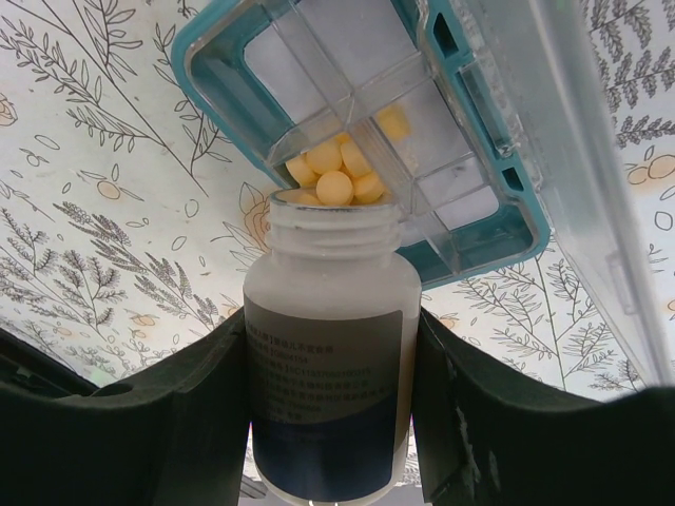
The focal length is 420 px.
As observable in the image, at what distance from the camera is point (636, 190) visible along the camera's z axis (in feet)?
0.440

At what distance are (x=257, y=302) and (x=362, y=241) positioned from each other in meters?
0.031

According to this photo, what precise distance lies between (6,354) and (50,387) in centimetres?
4.5

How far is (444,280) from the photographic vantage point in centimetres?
14.4

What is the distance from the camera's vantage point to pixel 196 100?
111 mm

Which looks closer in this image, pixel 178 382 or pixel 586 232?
pixel 178 382

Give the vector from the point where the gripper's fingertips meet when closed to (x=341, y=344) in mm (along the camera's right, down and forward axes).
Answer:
(2, 2, -49)

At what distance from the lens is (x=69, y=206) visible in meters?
0.174

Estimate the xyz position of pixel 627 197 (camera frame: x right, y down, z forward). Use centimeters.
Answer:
(9.7, -2.0, 13.7)

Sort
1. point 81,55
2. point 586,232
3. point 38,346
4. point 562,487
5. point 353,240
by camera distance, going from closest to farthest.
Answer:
point 562,487 < point 353,240 < point 81,55 < point 586,232 < point 38,346

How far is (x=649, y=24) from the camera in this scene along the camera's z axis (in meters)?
0.100

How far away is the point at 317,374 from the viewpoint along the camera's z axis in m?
0.103

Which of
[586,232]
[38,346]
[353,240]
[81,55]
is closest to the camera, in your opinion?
[353,240]

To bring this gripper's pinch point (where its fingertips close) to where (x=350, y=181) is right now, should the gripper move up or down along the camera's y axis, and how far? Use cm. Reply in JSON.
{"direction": "up", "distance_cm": 4.1}

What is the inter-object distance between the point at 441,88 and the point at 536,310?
12.1cm

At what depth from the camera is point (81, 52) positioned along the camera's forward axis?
4.82 inches

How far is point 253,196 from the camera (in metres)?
0.157

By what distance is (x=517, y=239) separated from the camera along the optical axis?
0.136m

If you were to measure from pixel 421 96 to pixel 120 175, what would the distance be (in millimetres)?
115

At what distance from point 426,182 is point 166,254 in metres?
0.122

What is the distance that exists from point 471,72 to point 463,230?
0.059 meters

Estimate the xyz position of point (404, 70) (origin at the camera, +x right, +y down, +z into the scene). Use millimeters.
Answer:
(18, -51, 112)

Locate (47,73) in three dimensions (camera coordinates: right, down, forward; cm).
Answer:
(-9.1, -5.8, 12.9)

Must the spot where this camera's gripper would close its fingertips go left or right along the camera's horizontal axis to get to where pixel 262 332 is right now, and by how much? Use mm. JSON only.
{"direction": "left", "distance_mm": 18}

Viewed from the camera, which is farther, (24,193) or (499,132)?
(24,193)

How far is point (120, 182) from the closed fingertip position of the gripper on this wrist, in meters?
0.097
